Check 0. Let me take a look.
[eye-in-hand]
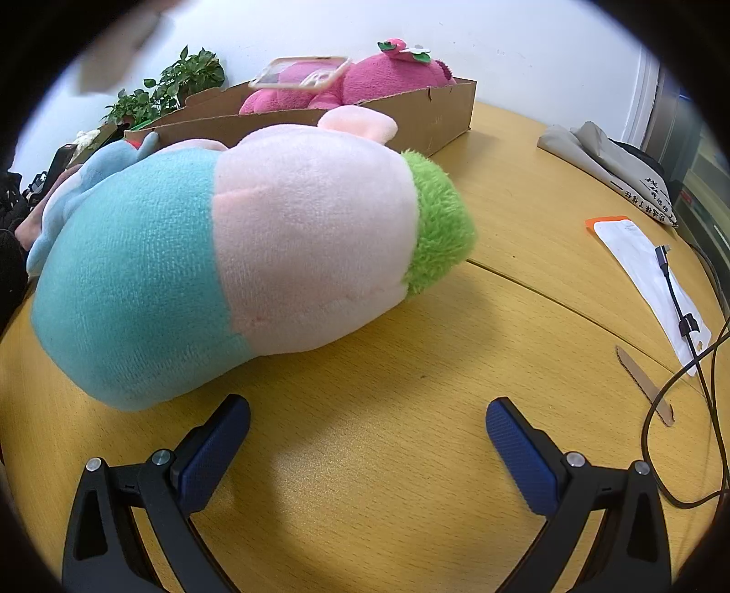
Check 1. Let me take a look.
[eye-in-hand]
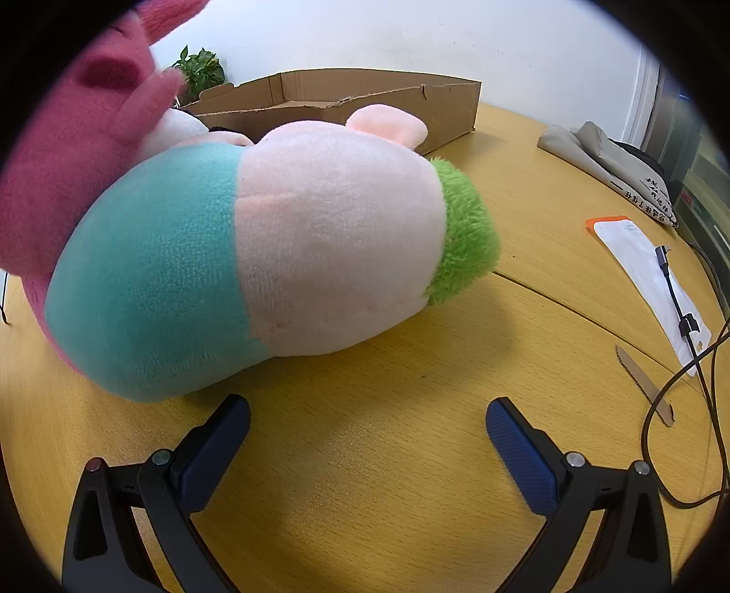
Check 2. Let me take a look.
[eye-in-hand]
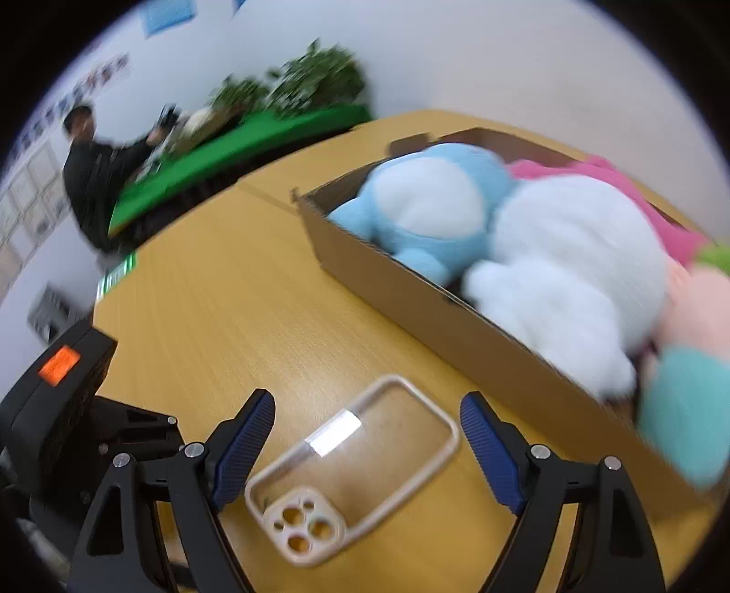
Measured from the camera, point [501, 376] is 17cm away.
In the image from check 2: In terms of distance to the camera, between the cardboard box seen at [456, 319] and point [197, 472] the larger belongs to the cardboard box seen at [456, 319].
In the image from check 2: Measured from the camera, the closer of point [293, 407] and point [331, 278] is point [293, 407].
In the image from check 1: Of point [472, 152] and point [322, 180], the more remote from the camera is point [472, 152].
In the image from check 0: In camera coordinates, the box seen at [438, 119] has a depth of 26cm.
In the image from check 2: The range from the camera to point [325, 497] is 16cm.
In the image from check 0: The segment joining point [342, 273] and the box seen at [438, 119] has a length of 29cm.
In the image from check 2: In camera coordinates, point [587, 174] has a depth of 20cm.
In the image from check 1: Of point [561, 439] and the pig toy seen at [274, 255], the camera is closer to the pig toy seen at [274, 255].
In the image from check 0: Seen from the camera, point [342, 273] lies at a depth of 9cm.
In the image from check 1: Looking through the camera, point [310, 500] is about 9cm away.
